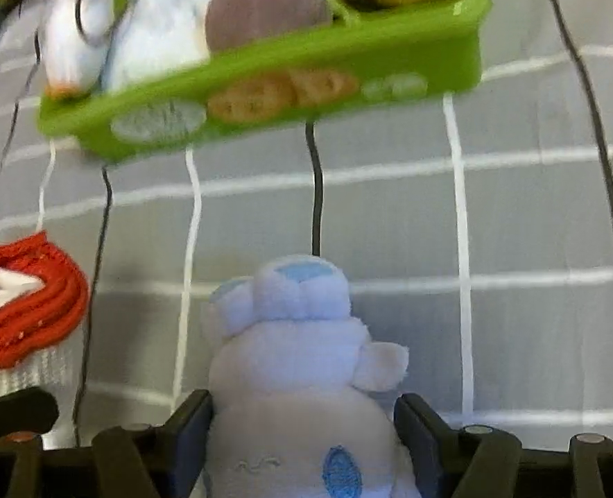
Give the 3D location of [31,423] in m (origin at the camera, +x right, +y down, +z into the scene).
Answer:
(-0.095, 0.059, 0.153)

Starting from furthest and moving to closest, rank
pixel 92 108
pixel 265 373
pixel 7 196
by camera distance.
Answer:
pixel 7 196 → pixel 92 108 → pixel 265 373

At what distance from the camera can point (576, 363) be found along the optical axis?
183 mm

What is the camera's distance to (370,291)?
229mm

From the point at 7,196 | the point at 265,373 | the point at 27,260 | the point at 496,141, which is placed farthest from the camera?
the point at 7,196

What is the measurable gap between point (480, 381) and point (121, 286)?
7.86 inches

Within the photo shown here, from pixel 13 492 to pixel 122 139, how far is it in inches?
10.00

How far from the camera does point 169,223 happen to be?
28.4 cm

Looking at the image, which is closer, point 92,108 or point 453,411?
point 453,411

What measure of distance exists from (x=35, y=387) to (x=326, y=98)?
187 millimetres

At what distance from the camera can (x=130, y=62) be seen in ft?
0.826

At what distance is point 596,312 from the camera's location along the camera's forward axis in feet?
0.610

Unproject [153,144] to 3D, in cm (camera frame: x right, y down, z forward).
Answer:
(-9.0, -6.3, 29.4)

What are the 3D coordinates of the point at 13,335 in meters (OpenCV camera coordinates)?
(-0.096, 0.027, 0.148)

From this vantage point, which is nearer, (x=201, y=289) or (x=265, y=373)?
(x=265, y=373)

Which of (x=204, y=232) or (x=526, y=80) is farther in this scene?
(x=204, y=232)

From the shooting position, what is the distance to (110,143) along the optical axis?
0.957 ft

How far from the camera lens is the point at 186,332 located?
257mm

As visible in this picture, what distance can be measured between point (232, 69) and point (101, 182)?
14.4cm

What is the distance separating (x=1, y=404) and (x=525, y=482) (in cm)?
15.5

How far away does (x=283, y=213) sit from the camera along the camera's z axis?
0.259 metres

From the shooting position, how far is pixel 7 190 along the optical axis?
0.362 m

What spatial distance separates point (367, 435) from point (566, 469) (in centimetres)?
5.4
